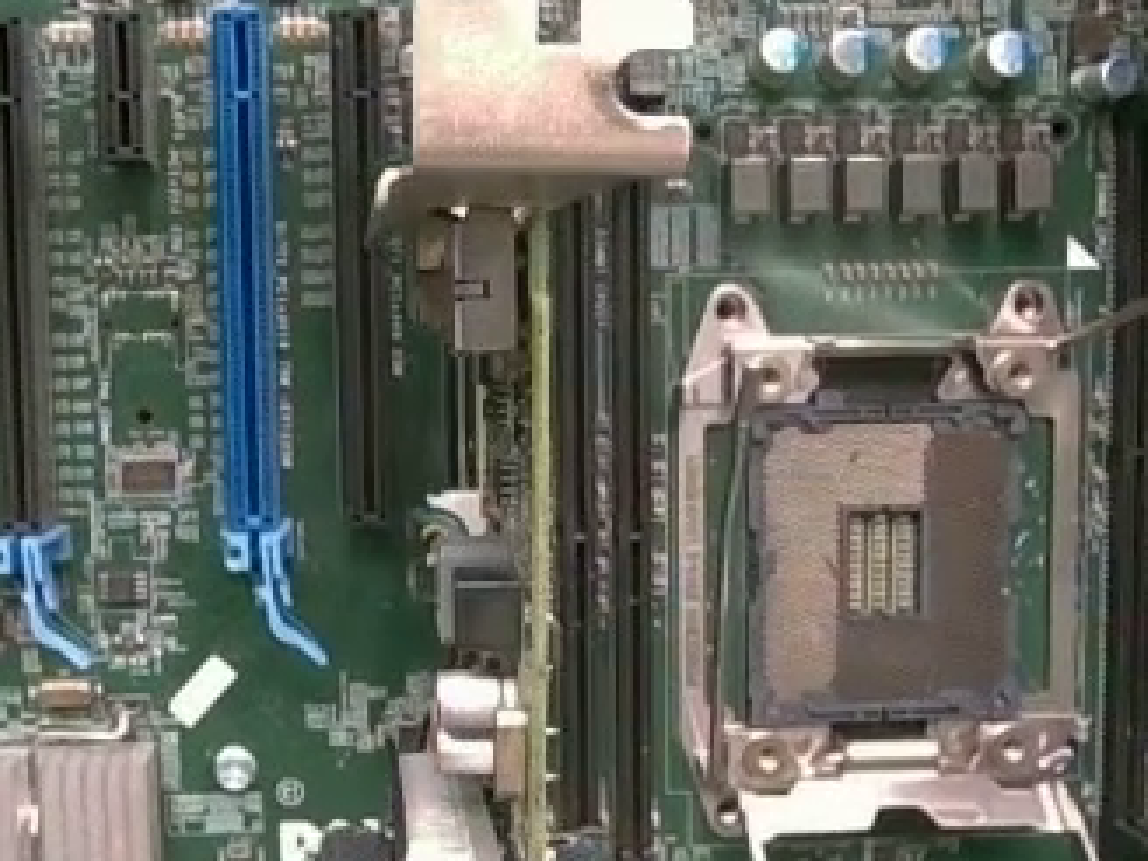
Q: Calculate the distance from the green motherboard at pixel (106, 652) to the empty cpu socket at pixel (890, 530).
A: 0.147 m
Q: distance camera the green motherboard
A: 0.253 m
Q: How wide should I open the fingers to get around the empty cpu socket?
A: 0.077 m
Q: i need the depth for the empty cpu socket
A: 0.255 m
